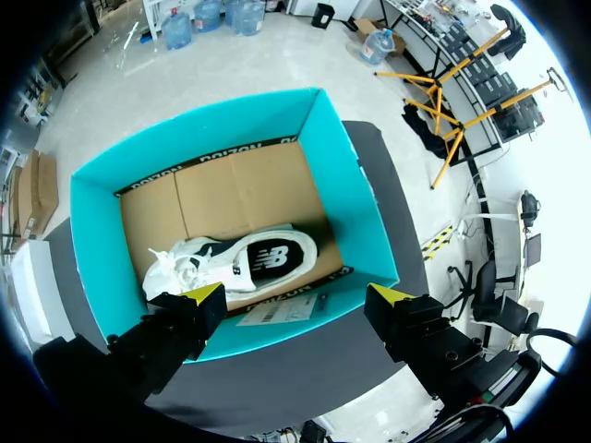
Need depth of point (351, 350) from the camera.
~13.9 inches
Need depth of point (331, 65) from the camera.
~55.6 inches
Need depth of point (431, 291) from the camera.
~54.1 inches
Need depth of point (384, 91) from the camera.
~60.1 inches
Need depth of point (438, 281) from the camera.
~55.2 inches
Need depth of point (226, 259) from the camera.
~9.0 inches
